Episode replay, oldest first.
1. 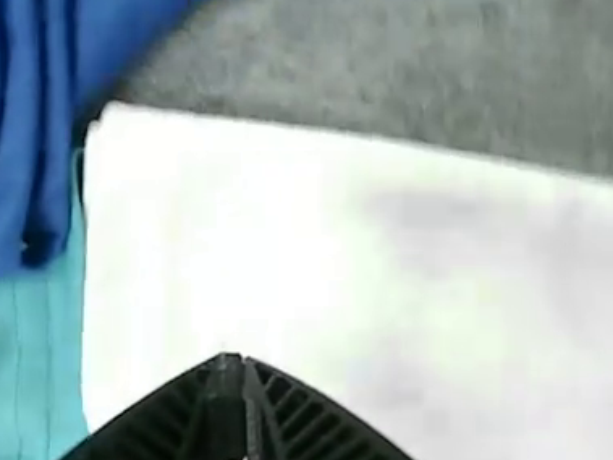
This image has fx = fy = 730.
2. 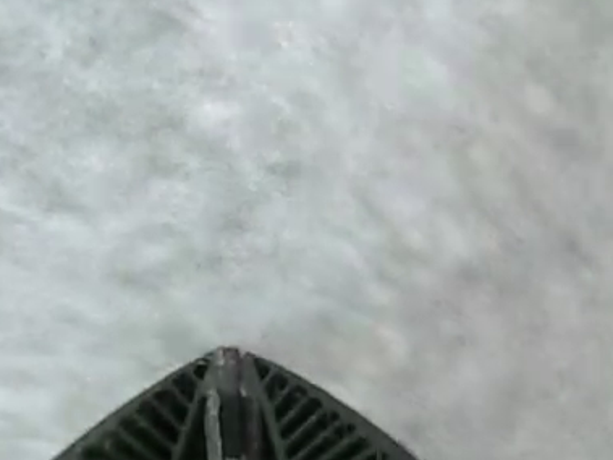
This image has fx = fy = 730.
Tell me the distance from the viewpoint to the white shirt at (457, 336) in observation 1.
About 6.5 inches.
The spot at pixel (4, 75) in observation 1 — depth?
About 5.4 inches.
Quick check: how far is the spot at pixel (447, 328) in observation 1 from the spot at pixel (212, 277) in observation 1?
About 2.1 inches.
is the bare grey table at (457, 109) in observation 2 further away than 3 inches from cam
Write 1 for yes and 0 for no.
1
